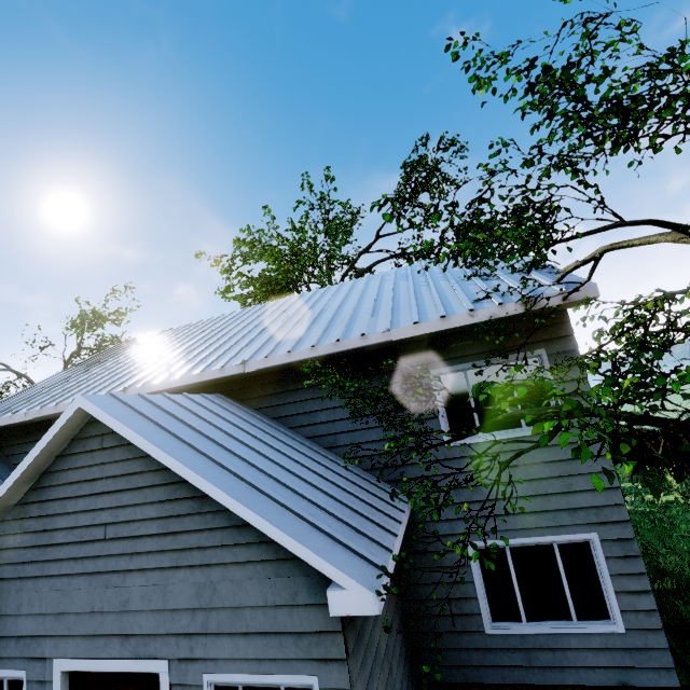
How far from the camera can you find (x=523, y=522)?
18.9ft

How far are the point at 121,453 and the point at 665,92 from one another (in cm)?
684

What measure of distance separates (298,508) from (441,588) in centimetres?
373

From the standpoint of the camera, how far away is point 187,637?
390 cm

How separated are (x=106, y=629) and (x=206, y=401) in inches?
130

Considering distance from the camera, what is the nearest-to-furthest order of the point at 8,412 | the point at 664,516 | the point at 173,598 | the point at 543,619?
the point at 173,598 → the point at 543,619 → the point at 8,412 → the point at 664,516

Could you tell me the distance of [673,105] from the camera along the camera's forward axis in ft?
19.1

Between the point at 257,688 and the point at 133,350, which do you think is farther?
the point at 133,350

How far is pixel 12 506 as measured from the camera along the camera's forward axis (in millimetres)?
4863

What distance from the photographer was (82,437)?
4.71 meters

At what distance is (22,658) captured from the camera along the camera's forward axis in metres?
4.47

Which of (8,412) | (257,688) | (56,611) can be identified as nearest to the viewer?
(257,688)

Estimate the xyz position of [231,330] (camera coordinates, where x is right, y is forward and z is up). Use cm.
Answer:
(-341, 1034, 44)

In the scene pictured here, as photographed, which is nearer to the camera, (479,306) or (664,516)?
(479,306)

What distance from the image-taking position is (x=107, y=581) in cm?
429

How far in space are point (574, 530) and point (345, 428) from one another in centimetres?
410

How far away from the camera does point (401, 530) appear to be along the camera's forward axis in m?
4.85

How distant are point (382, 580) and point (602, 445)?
9.50 feet

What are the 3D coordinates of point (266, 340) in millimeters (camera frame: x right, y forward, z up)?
(-1787, 7887, 111)

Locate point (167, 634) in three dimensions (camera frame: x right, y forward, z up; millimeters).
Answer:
(-2041, 3971, -3332)

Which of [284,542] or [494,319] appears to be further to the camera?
[494,319]

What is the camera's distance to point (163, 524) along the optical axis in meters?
4.20

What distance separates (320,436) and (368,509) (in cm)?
220
